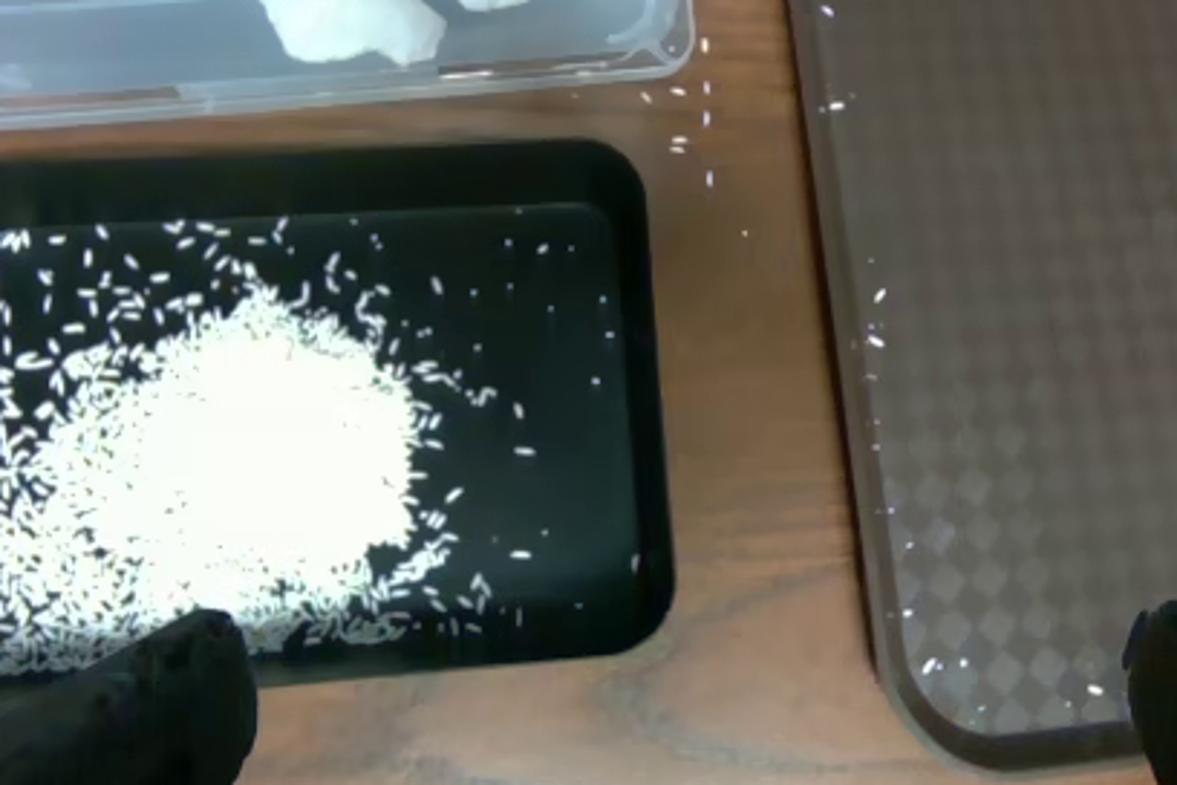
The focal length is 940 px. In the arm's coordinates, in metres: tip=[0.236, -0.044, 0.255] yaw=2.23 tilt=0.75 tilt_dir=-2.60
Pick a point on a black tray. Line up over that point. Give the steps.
Black tray: pixel (566, 503)
Where the gripper would land: (604, 619)
Gap right in the image ≈ -0.016 m
Gap up in the image ≈ 0.041 m
Image right, in the arm's axes = (cos(yaw), sin(yaw)) = (cos(2.23), sin(2.23)) = (-0.612, 0.790)
Image up, in the arm's axes = (-sin(yaw), cos(yaw)) = (-0.790, -0.612)
Move = gap right × image right + gap up × image up = -0.016 × (-0.612, 0.790) + 0.041 × (-0.790, -0.612) = (-0.023, -0.038) m
Target = tip + move = (0.236, -0.044) + (-0.023, -0.038) = (0.213, -0.082) m
Distance to move = √((-0.023)² + (-0.038)²) = 0.044 m
Lined up already (within 0.02 m)? 0.044 ≥ 0.02, so no
